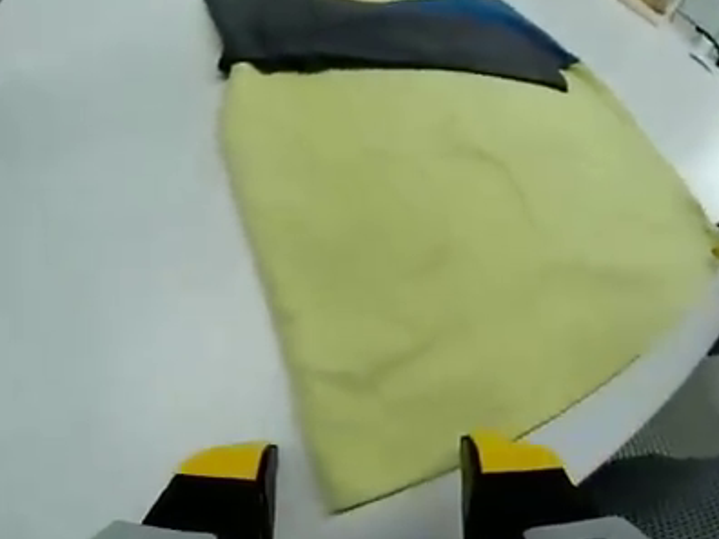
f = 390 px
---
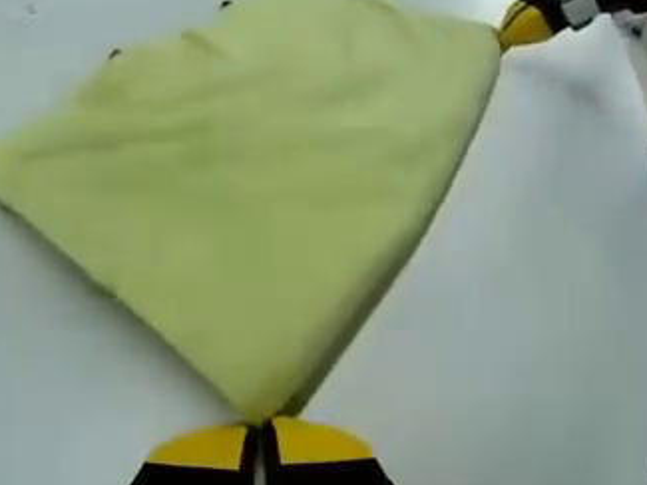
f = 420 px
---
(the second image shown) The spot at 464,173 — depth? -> 0.213 m
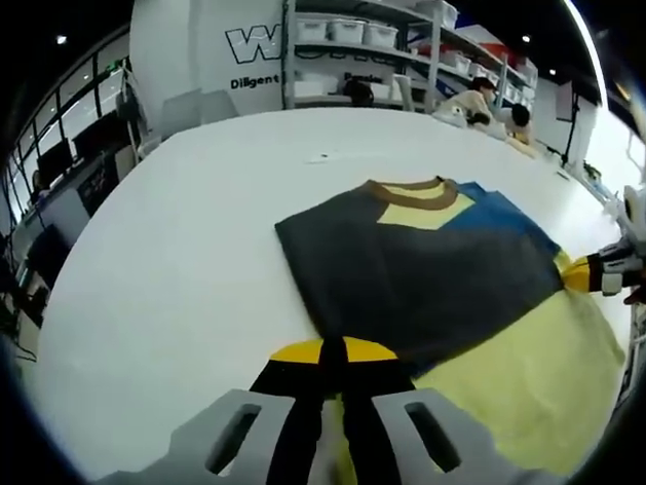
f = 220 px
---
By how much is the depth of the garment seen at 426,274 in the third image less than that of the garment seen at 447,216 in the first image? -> 0.034 m
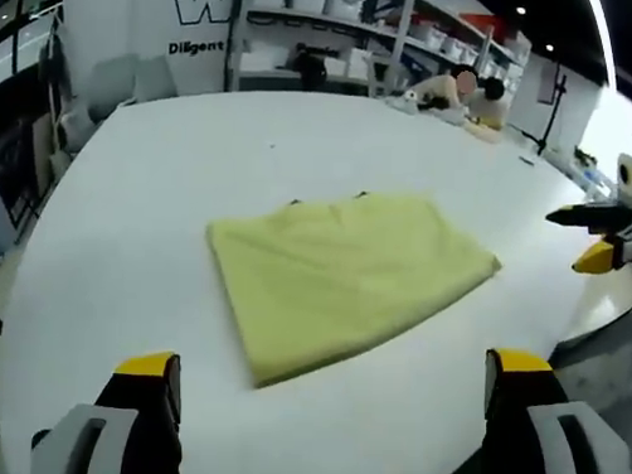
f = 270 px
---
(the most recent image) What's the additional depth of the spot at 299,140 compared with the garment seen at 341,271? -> 0.279 m
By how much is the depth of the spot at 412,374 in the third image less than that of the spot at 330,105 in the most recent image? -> 0.809 m
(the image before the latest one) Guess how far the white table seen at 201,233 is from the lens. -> 0.199 m
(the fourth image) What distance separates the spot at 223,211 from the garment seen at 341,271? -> 0.180 m
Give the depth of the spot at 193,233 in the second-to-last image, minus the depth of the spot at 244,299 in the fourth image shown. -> -0.051 m
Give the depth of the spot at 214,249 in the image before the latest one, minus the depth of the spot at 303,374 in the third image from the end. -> 0.053 m
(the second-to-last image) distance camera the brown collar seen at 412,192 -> 0.243 m
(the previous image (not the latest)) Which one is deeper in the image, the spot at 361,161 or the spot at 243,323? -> the spot at 361,161
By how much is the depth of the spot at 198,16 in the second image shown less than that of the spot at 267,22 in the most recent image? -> 1.628 m
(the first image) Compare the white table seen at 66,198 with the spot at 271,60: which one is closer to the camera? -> the white table seen at 66,198
